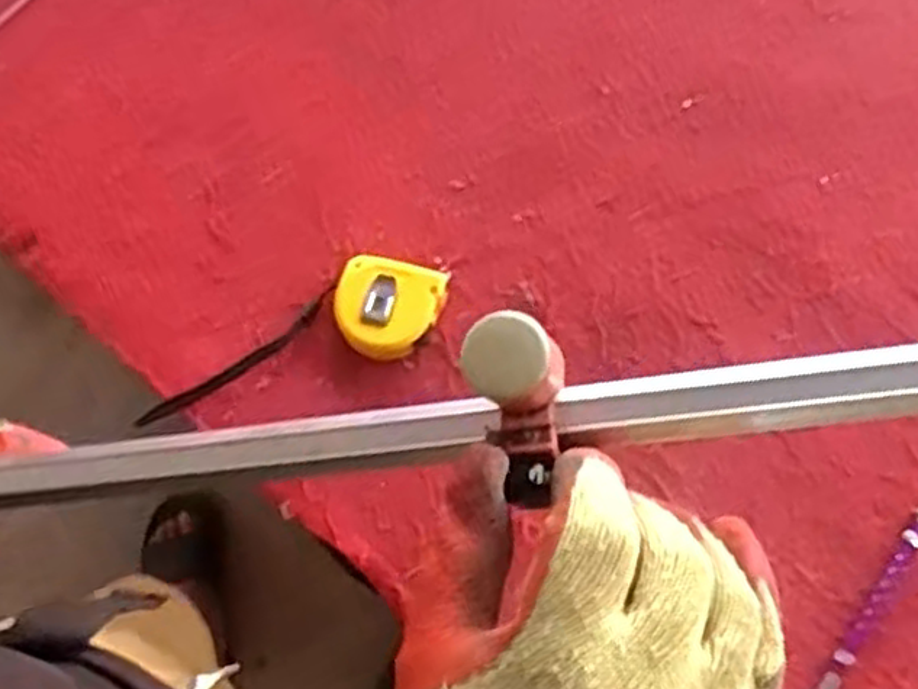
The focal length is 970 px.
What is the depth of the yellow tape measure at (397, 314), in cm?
66.3
